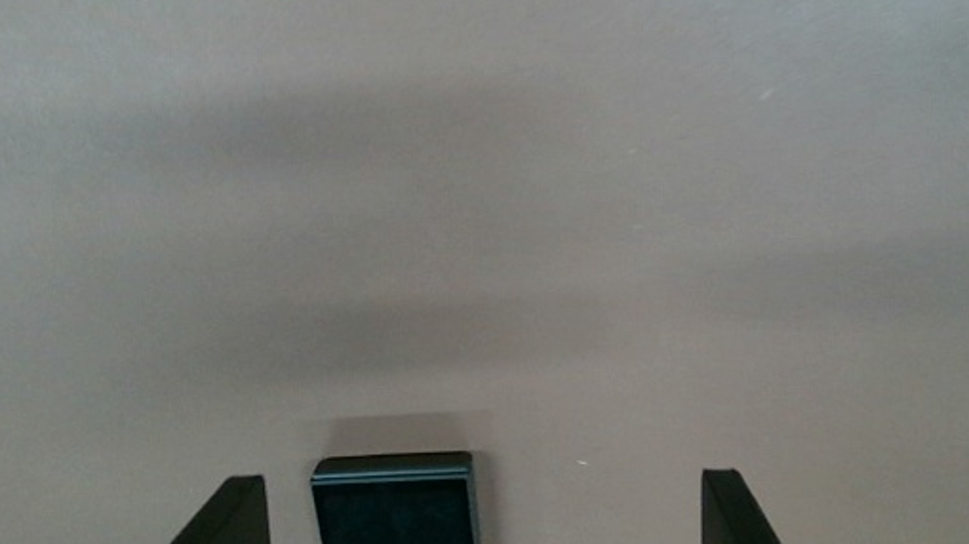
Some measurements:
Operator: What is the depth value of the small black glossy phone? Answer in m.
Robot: 0.324
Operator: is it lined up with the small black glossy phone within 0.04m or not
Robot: no
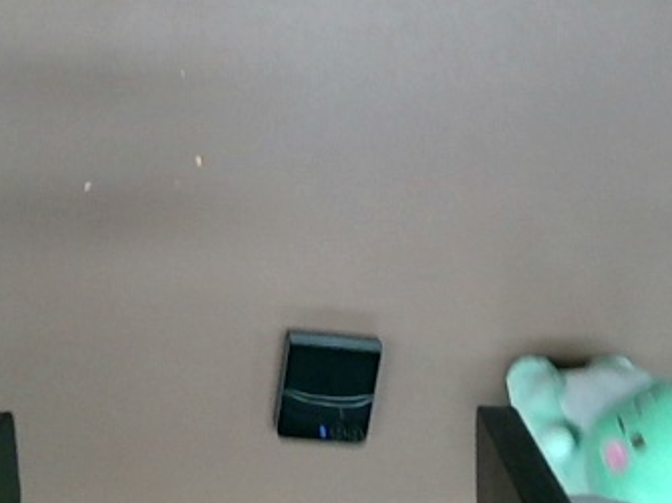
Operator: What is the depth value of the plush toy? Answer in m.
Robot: 0.467
